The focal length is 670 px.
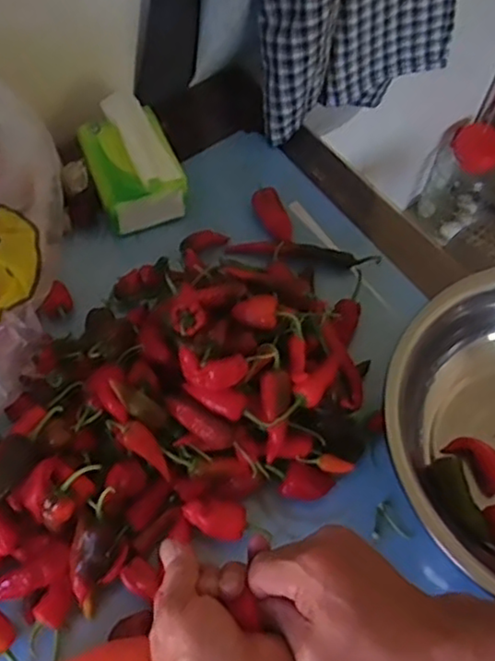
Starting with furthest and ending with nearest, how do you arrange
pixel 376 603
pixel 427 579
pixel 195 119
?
pixel 195 119 → pixel 427 579 → pixel 376 603

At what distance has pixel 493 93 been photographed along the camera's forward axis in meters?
1.610

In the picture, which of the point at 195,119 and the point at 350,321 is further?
the point at 195,119

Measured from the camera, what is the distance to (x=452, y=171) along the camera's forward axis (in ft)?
5.419

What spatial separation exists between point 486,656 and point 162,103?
33.34 inches

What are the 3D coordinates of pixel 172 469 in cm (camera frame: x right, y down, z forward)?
(-7.1, 13.1, 62.6)

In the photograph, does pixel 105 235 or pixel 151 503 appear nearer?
pixel 151 503

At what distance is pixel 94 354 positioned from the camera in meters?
0.632

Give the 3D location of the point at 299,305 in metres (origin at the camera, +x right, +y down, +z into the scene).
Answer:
(0.054, -0.026, 0.698)

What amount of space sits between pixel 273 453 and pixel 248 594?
229mm

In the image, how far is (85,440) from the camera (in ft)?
2.095

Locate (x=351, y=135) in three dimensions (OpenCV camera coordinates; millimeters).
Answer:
(264, -496, 1710)

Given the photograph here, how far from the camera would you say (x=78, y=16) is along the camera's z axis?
87.3cm

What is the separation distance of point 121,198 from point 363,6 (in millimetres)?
385

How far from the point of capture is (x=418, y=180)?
175.1cm

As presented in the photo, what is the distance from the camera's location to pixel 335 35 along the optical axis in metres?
0.863

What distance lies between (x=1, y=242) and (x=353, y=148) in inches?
51.25

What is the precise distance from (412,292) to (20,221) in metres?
0.450

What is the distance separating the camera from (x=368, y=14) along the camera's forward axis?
0.845 m

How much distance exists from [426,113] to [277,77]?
0.929 m

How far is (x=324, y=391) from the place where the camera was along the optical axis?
25.30 inches

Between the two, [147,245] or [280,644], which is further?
[147,245]

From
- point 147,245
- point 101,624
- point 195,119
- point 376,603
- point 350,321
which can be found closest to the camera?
point 376,603
